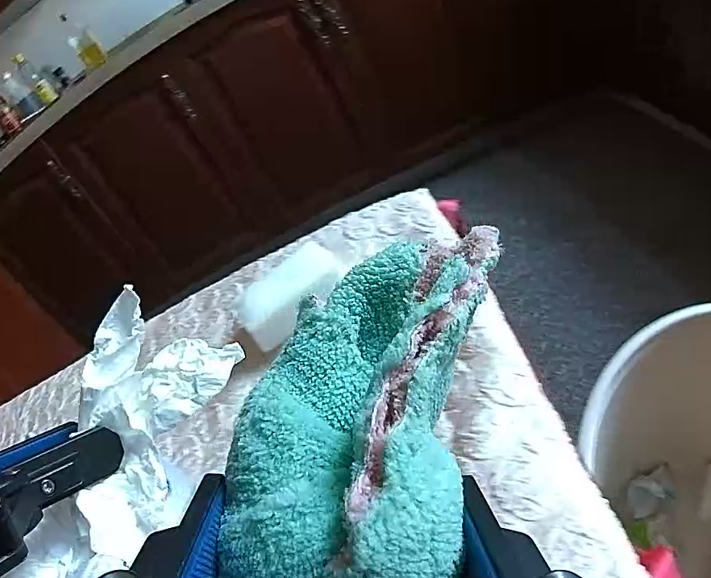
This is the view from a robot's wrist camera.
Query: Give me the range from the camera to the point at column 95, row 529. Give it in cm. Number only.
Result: 14.2
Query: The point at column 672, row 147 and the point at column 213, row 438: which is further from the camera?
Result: point at column 672, row 147
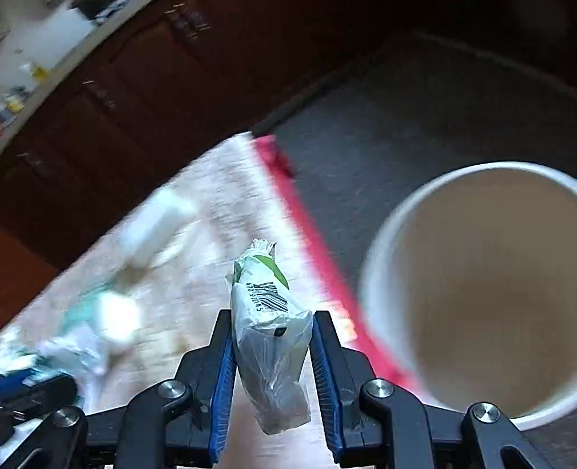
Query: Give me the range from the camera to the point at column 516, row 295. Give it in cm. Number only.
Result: 42.5
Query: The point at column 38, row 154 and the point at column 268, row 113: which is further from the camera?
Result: point at column 268, row 113
